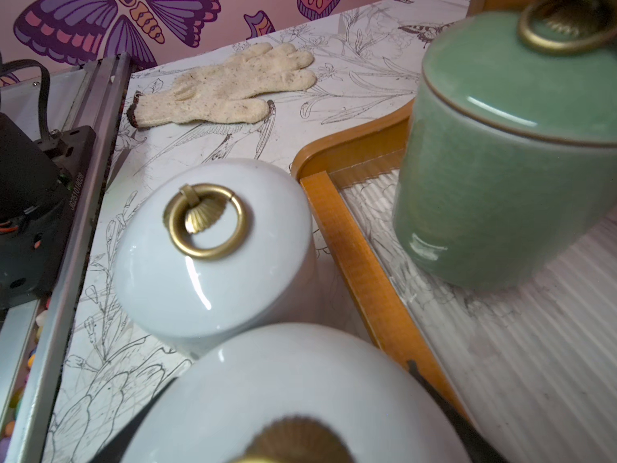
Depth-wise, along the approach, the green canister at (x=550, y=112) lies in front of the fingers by 1.8 cm.
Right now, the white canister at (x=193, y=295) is 4.9 cm from the gripper tips.
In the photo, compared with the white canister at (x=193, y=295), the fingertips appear lower.
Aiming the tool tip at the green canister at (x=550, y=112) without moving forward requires 6.8 cm right and 8.3 cm up.
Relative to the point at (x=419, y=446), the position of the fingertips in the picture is higher.
